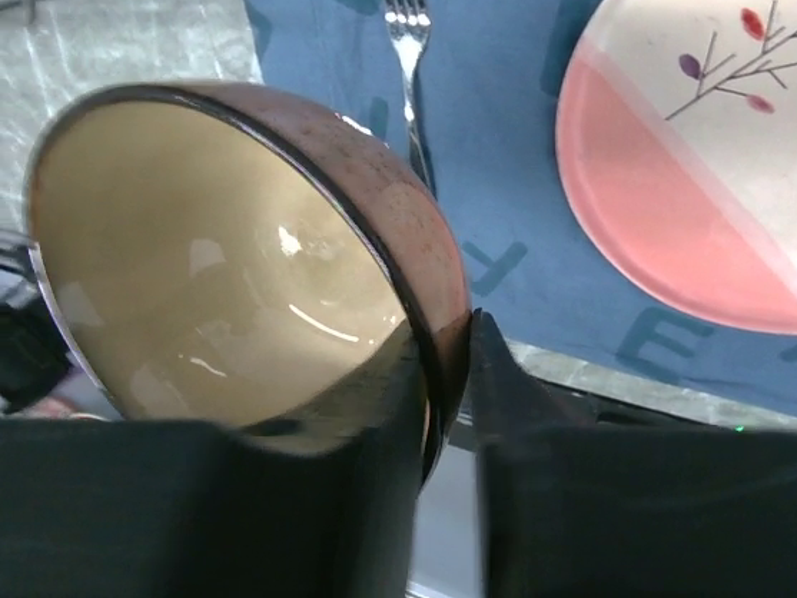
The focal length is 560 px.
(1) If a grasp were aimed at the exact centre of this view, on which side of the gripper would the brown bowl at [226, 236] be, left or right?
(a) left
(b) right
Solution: a
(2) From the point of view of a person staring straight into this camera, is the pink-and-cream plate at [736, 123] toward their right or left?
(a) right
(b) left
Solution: b
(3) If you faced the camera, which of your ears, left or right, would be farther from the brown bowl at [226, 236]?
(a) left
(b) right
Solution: a
